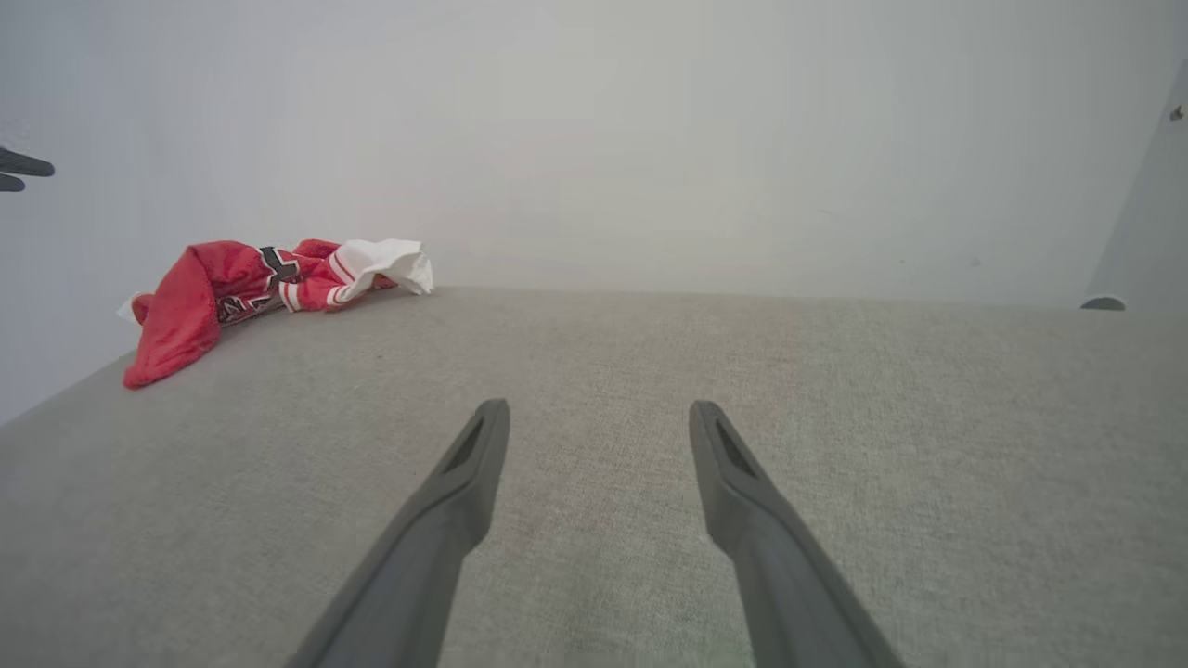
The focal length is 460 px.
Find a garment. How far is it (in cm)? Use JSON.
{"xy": [228, 281], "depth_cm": 41.6}
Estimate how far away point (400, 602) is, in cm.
6.3
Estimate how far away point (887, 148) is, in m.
0.43
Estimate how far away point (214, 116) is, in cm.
67.1
